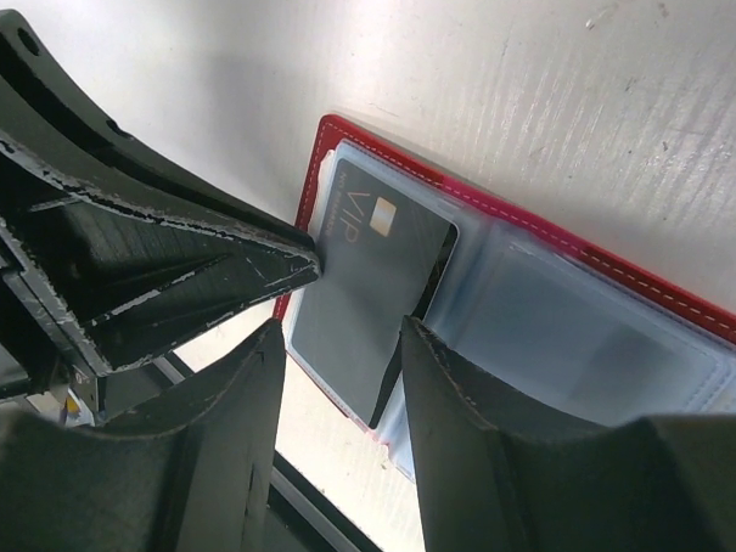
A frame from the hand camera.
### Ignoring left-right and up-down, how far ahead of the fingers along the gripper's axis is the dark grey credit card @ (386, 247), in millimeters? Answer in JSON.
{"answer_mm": 28}

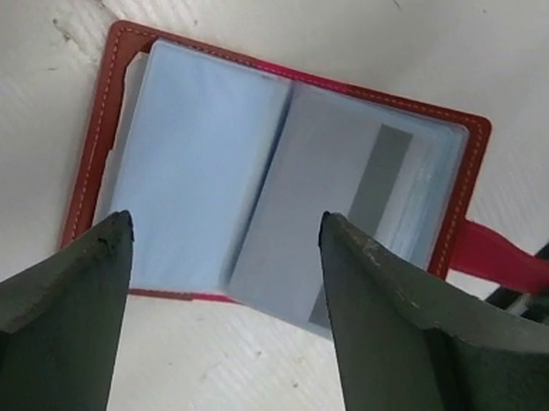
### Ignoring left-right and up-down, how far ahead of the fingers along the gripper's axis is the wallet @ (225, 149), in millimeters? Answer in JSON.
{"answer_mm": 66}

